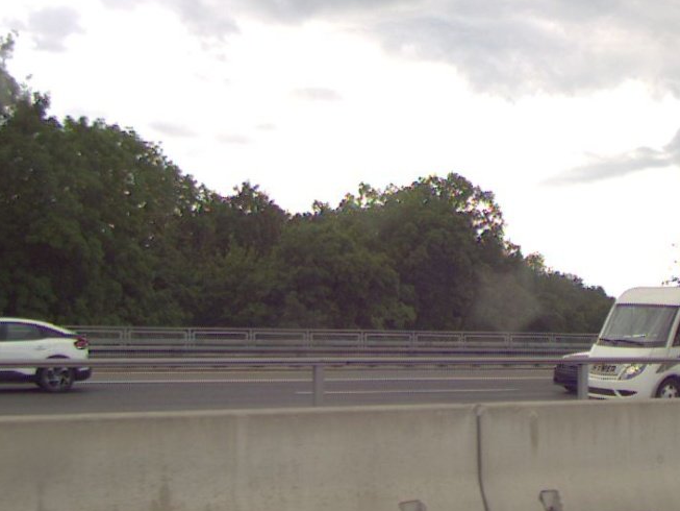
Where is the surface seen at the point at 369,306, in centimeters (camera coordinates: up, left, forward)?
(-350, -215, 7226)

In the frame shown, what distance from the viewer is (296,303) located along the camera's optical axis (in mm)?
67851

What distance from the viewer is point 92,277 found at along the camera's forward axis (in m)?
50.8

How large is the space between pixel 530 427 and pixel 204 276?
6484 centimetres

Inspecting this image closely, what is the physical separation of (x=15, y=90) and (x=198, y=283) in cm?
1878

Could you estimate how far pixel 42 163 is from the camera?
4746 cm

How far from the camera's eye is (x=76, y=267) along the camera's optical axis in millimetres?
57415

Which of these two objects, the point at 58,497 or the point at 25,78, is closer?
the point at 58,497

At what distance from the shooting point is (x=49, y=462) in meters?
5.35

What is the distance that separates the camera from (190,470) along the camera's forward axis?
5667 mm

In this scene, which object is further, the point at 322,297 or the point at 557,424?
the point at 322,297

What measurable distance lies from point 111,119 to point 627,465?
78.6 m

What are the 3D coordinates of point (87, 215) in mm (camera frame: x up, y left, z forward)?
(1886, 12729, 53687)

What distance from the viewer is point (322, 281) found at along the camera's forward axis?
68193 mm

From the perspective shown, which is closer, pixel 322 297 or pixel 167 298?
pixel 167 298

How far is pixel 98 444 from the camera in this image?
544cm

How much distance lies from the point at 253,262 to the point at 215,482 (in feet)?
226

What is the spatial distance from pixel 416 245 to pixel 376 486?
70.9m

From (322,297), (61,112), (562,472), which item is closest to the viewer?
(562,472)

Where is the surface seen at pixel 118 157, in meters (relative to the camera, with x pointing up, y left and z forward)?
(4.51, 10.83, 51.90)

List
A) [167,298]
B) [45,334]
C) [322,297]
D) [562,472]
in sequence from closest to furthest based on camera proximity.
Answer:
1. [562,472]
2. [45,334]
3. [167,298]
4. [322,297]

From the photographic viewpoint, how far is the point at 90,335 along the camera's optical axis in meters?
22.4

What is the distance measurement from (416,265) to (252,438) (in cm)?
7277
